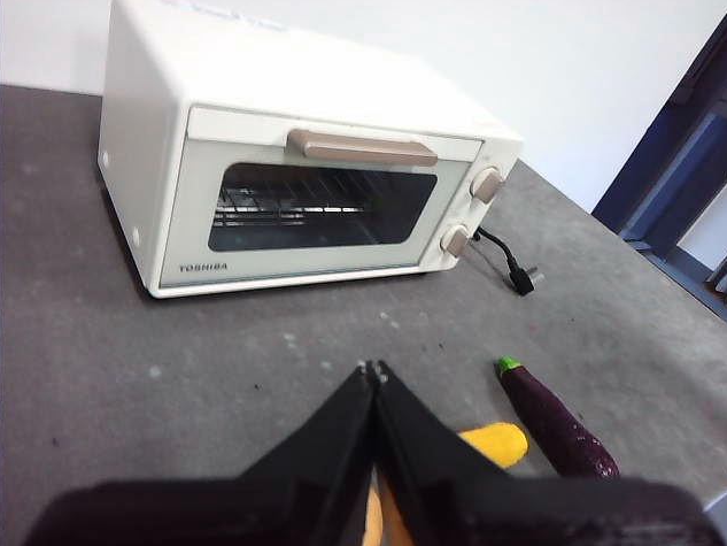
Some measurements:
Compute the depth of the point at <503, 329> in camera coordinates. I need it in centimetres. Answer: 63.2 centimetres
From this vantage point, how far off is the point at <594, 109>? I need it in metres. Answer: 1.281 metres
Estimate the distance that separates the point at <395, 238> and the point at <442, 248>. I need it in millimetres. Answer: 64 millimetres
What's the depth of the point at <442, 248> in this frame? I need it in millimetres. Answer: 602 millimetres
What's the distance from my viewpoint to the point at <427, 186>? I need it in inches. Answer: 20.9 inches
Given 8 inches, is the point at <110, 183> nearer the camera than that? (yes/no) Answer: No
